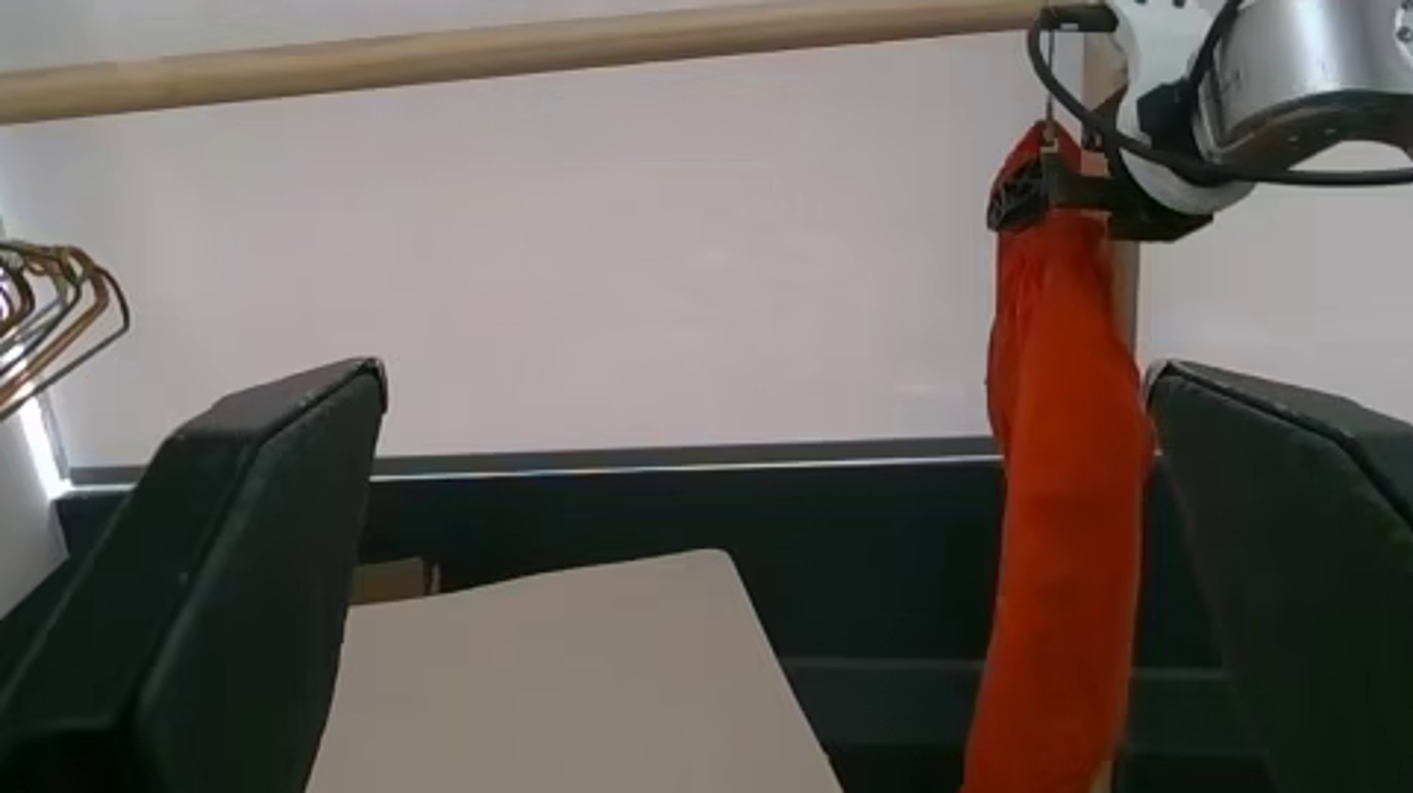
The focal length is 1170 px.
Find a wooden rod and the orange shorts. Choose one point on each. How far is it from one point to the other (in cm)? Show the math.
Wooden rod: pixel (480, 51), depth ≈ 61.9 cm
Orange shorts: pixel (1056, 541), depth ≈ 60.2 cm
Difference in the image plane ≈ 39.8 cm
Depth difference = 61.9 - 60.2 = 1.7 cm
Straight-line distance = √(difference in the image plane² + depth difference²) = √(39.8² + 1.7²) = 39.8 cm
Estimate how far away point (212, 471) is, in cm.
7.7
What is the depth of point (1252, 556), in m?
0.092
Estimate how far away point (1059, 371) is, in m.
0.582
